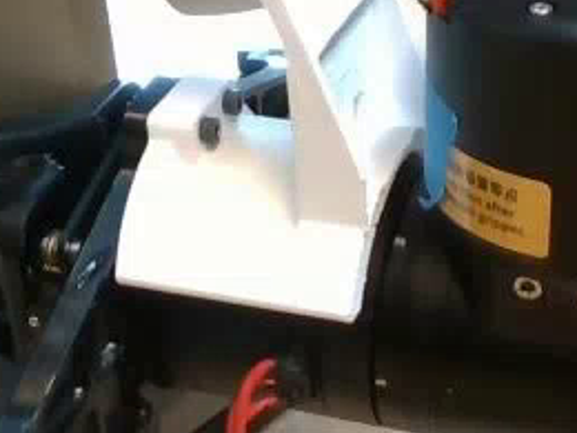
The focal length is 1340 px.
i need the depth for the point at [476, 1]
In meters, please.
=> 0.21m
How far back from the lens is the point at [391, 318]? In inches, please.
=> 10in
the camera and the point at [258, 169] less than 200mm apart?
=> no
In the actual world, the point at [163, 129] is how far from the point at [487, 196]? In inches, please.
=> 3in
